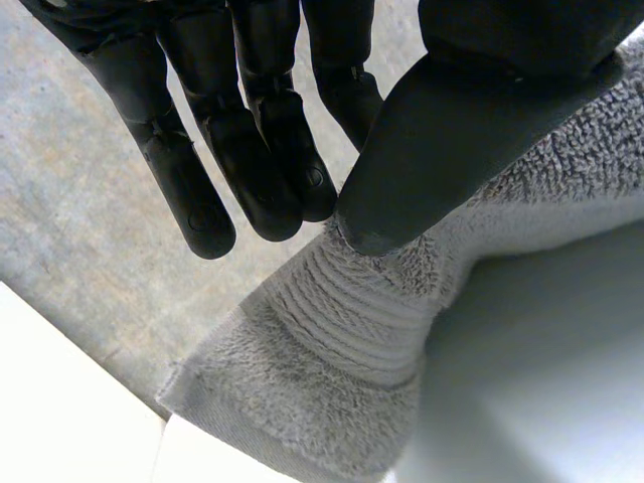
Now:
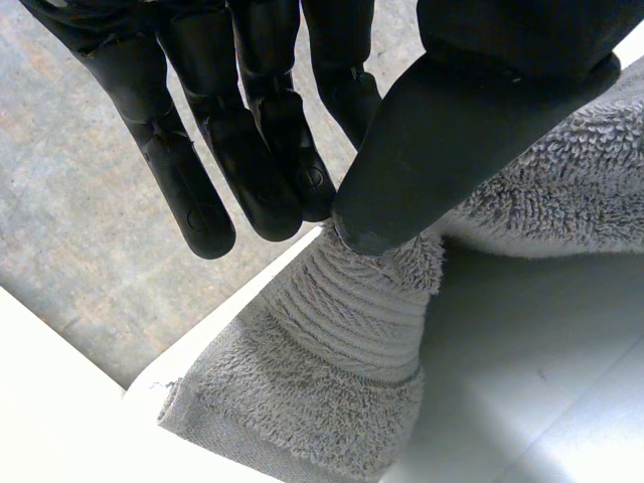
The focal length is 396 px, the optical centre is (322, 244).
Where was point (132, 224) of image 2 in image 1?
[170, 254]
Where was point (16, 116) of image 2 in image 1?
[60, 152]
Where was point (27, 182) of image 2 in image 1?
[70, 216]
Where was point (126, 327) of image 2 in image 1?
[165, 357]
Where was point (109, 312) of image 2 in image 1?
[148, 342]
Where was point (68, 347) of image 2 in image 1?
[110, 379]
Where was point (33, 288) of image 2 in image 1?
[76, 320]
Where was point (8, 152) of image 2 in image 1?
[52, 187]
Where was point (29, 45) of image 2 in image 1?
[73, 84]
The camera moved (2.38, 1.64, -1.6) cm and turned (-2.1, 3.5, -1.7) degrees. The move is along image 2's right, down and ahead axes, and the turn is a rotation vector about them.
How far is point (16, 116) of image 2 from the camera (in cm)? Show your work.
In image 1: (60, 152)
Lens distortion: small
Corrected for the turn = (60, 152) rotated by (2.1, -3.5, 1.7) degrees = (24, 124)
Parallax in x = 24 − 16 = 8 px, too small to triangulate
Depth ≈ 55.4 cm
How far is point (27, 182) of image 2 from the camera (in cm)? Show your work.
In image 1: (70, 216)
Lens distortion: small
Corrected for the turn = (70, 216) rotated by (2.1, -3.5, 1.7) degrees = (35, 192)
Parallax in y = 192 − 182 = 10 px
Pixels from centre = 192 − 244 = -52 px
Depth = (focal length × move down − pixels from centre × move ahead) / parallax = (396 × 1.64 − (-52) × (-1.6)) / 10 = (649.44 − 83.2) / 10 = 566.24 / 10 = 56.6 cm
